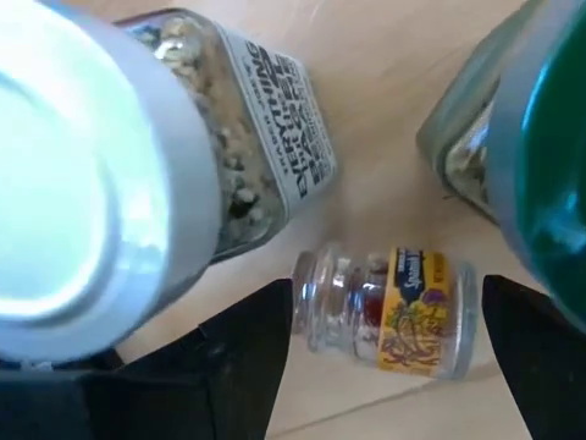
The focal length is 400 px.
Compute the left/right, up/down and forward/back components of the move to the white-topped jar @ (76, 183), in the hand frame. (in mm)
38 left, 45 up, 57 back
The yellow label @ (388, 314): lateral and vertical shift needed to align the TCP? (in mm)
1 right, 5 down
